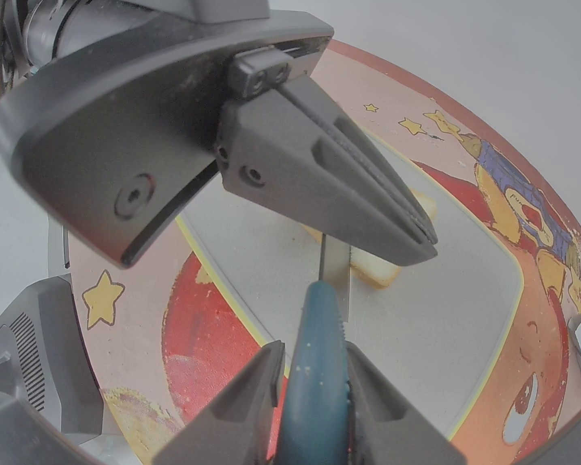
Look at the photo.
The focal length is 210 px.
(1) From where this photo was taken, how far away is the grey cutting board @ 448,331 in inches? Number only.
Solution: 4.3
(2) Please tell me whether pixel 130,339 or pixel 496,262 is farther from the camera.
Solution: pixel 496,262
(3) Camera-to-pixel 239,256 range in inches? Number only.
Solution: 5.3
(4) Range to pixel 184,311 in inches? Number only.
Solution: 4.7
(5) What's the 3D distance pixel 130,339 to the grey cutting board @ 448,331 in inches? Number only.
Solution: 8.2
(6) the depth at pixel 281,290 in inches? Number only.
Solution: 4.9
